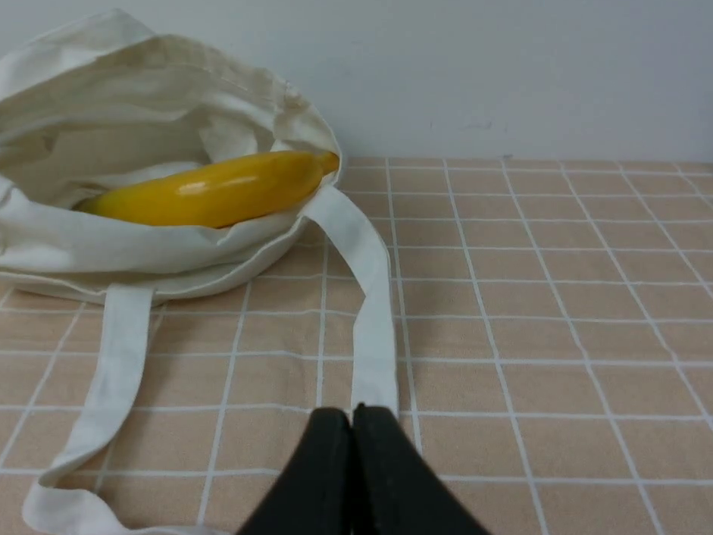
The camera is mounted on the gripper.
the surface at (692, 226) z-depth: 54.8 centimeters
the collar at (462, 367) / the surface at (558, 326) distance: not in view
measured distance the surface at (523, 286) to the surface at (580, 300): 3.6 centimeters
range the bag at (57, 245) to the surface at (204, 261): 8.2 centimeters
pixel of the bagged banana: (208, 193)
